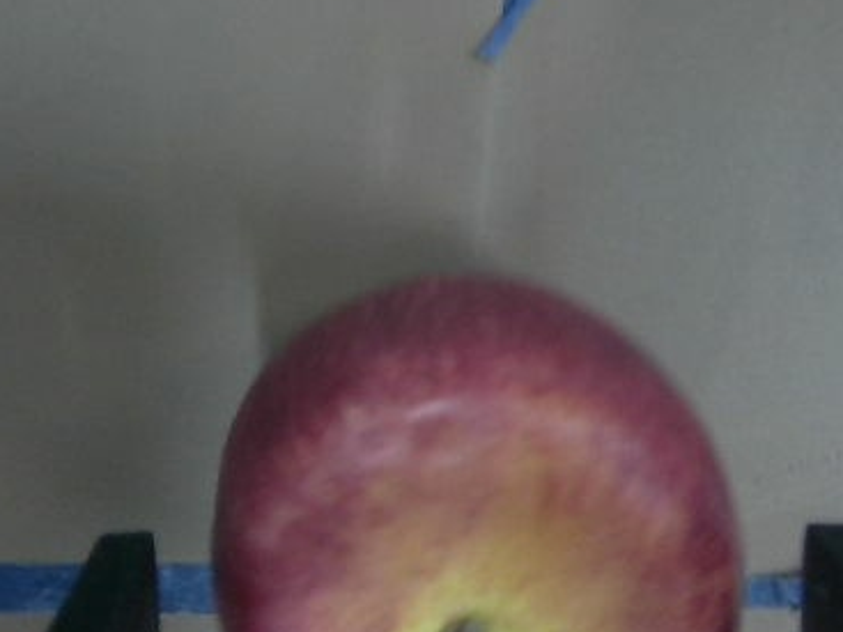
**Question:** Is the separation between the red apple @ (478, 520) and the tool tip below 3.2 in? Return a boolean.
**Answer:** True

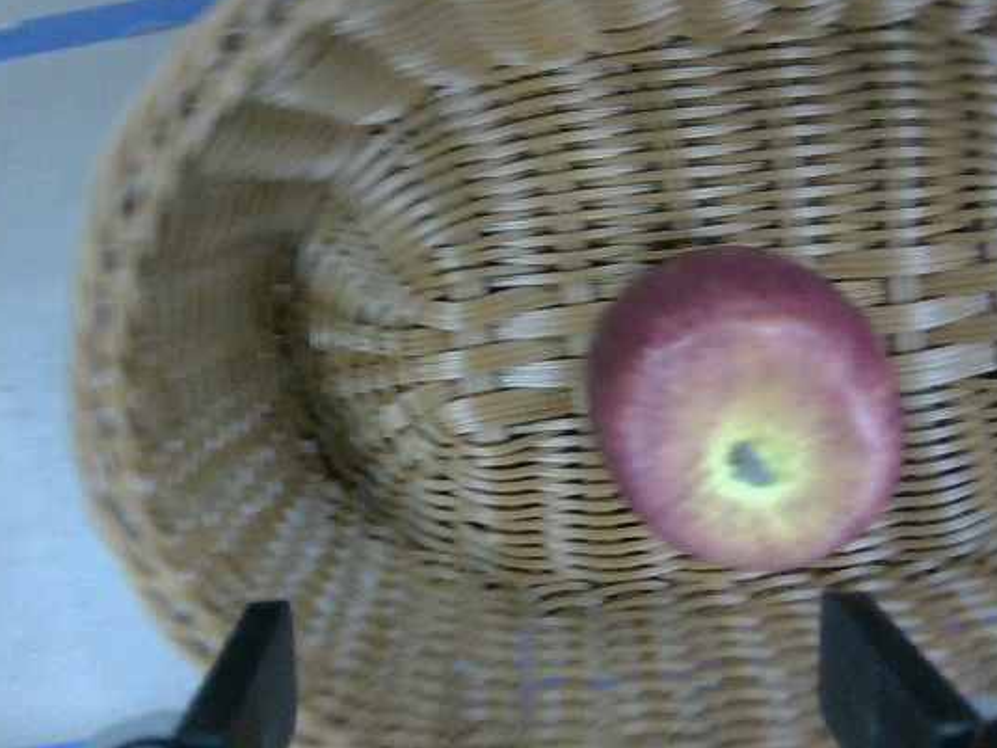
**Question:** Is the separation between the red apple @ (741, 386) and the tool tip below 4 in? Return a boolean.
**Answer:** True

